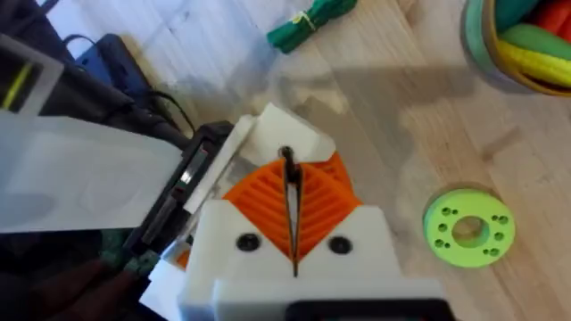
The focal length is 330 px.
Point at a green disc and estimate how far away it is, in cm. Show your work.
Pixel: (465, 204)
Endpoints: (469, 189), (469, 267)
Apparent size = 267 − 189 = 78 px
Actual size ≈ 8.9 cm
Distance from the camera = focal length × actual size / apparent size = 330 × 8.9 / 78 = 37.7 cm
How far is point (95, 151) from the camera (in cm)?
16.0
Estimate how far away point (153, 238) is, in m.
0.22
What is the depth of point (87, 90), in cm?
21.4
